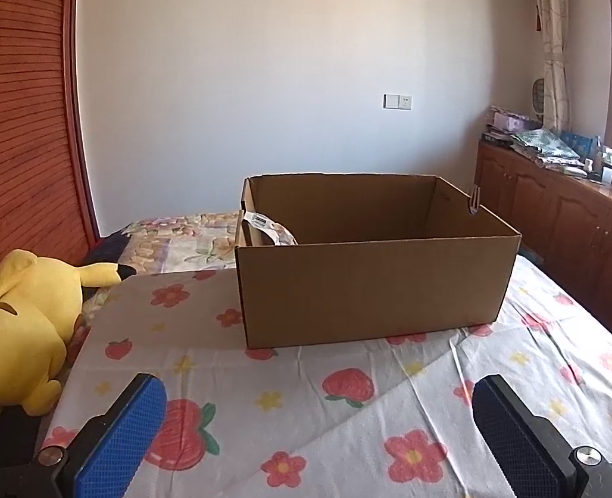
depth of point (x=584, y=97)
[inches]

49.2 in.

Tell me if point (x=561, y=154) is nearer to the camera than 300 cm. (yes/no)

Yes.

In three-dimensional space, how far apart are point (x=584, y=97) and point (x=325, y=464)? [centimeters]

182.8 cm.

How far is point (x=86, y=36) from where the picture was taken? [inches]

52.1 in.

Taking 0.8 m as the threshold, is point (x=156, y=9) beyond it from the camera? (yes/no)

Yes.

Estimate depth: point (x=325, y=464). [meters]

0.213 m.

